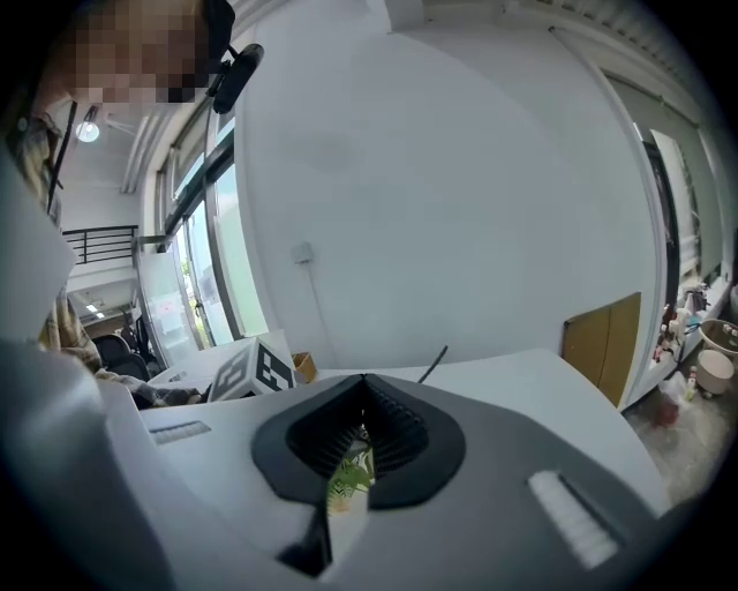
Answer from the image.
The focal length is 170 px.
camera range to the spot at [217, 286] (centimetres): 149
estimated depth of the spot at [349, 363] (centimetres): 81
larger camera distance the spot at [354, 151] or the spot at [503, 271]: spot at [354, 151]
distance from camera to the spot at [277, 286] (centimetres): 87
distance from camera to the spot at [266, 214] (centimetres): 82
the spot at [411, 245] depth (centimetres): 63
